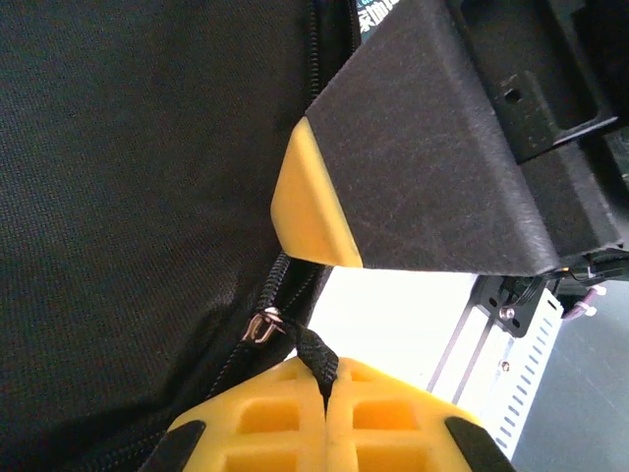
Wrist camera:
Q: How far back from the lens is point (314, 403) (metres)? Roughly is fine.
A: 0.07m
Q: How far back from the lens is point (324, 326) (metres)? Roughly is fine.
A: 0.30m
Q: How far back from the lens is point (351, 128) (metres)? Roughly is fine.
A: 0.08m
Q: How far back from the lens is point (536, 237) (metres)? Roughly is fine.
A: 0.06m
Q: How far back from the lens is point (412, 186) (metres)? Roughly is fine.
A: 0.07m
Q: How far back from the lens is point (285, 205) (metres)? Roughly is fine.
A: 0.10m
